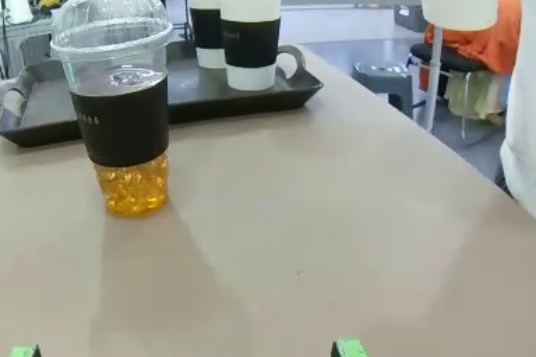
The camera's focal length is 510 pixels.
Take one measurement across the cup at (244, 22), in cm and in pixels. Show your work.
Actual span: about 7.0 cm
Edge pixels: (222, 25), (279, 18)
Span in the image = sqrt((279 - 222)^2 + (25 - 18)^2) = 57 px
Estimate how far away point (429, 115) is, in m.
2.294
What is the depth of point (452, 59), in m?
2.355
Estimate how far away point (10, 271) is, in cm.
36.1
